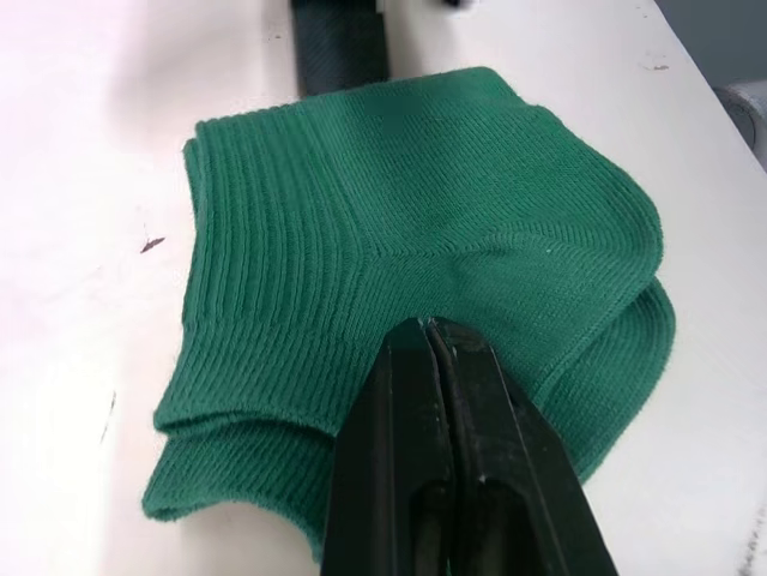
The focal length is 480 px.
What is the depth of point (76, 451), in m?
0.101
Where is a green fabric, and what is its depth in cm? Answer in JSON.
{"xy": [418, 228], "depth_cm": 10.8}
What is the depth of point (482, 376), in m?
0.071
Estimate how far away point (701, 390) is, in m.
0.097
